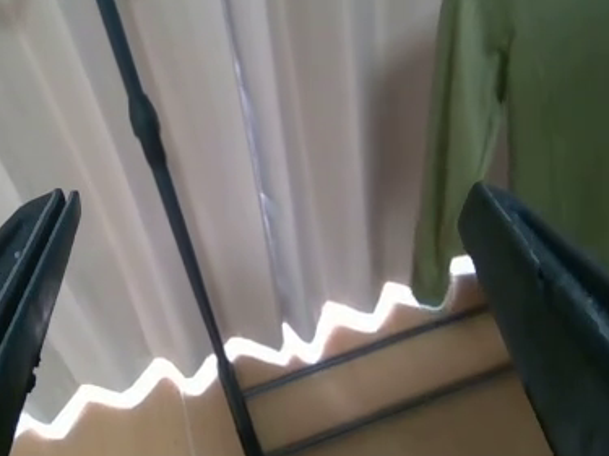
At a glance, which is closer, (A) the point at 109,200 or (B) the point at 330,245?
(A) the point at 109,200

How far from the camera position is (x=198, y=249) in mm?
1088

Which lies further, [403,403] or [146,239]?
[403,403]

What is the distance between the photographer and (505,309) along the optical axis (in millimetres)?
151

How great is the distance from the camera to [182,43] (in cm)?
76.6

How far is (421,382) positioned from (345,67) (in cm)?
73.9

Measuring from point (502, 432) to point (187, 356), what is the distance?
0.688 meters

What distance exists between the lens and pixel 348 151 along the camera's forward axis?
3.361 ft

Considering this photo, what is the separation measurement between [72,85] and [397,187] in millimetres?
665

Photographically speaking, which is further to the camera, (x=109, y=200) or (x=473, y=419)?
(x=473, y=419)

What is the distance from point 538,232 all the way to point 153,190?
0.828 m

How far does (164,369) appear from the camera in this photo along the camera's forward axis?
1297 millimetres

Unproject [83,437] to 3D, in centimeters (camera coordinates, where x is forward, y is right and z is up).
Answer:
(121.9, -53.0, -50.3)

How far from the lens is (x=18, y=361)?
11.0 centimetres

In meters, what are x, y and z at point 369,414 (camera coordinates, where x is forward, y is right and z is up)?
(1.211, 0.137, -0.411)

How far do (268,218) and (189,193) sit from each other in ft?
0.520

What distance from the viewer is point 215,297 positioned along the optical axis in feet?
3.930

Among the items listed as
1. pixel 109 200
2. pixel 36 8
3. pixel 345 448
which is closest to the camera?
pixel 36 8

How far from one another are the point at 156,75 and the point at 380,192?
522mm

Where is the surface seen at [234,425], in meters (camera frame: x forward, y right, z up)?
(1.213, -0.163, -0.452)

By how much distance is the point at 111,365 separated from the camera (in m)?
1.188

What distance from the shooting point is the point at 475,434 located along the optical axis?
1.169 metres

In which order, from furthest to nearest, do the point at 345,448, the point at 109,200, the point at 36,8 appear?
1. the point at 345,448
2. the point at 109,200
3. the point at 36,8
